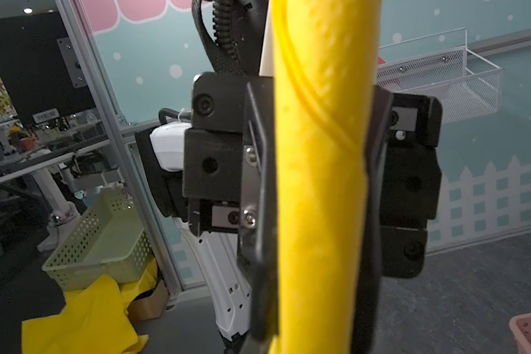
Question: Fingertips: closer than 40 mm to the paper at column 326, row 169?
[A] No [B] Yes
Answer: A

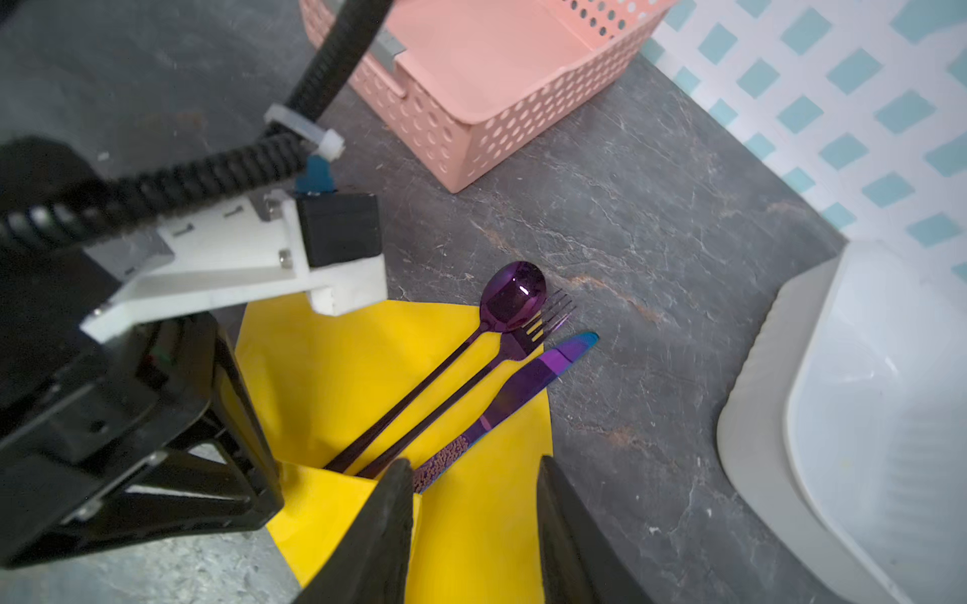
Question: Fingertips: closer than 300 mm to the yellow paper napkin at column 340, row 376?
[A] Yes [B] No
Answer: A

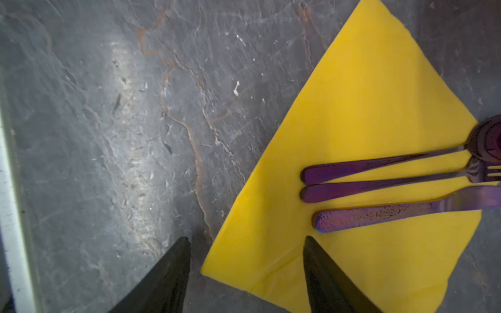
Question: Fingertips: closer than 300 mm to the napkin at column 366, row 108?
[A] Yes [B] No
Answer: A

